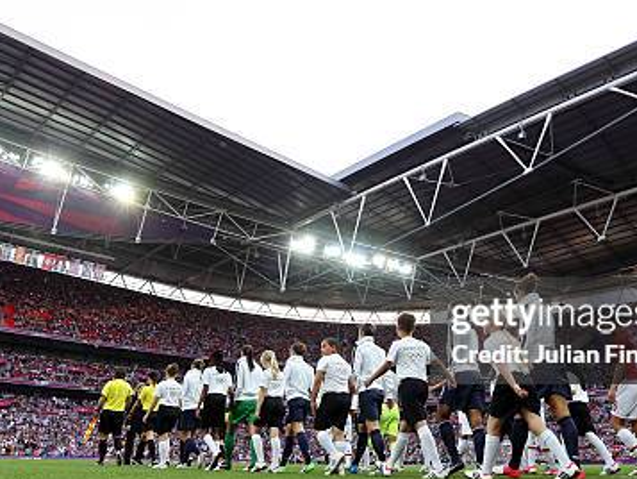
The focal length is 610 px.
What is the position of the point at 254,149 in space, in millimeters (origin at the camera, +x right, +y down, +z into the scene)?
(-1949, -2765, 18667)

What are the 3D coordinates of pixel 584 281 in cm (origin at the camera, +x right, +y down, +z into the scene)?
(1357, 211, 3120)

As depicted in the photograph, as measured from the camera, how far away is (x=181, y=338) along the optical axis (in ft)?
111

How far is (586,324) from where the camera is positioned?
20.7m

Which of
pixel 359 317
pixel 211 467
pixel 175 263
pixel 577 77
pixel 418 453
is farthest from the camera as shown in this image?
pixel 359 317

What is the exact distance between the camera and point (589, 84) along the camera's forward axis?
15251 mm

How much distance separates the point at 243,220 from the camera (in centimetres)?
2366

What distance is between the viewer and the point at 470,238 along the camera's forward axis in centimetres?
2546

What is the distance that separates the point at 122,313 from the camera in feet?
108

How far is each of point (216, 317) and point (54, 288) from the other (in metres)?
8.99

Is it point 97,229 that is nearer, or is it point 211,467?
point 211,467

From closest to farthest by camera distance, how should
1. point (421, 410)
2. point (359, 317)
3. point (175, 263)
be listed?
1. point (421, 410)
2. point (175, 263)
3. point (359, 317)

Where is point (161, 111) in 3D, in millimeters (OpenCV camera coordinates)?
(-4443, -3633, 17364)

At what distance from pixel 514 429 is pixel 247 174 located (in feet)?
47.4

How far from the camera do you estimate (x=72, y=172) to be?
2043 centimetres

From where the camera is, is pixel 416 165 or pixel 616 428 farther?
pixel 416 165

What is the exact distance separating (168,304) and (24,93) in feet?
62.2

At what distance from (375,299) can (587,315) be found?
1835cm

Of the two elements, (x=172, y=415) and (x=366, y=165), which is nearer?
(x=172, y=415)

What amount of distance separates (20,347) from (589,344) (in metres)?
25.9

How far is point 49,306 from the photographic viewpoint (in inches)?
1209

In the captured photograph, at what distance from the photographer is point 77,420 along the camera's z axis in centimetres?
2846

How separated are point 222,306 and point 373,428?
95.3 ft
